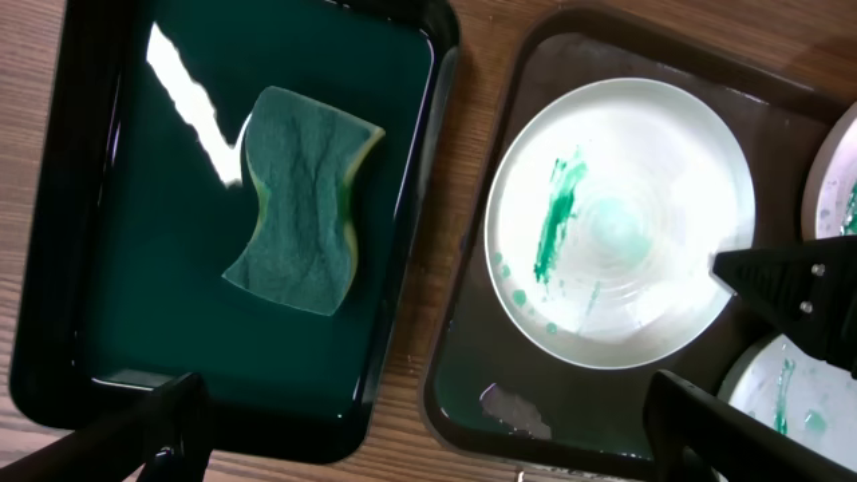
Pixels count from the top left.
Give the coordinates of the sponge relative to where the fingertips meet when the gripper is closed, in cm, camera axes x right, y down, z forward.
[-6.5, -8.8, 13.9]
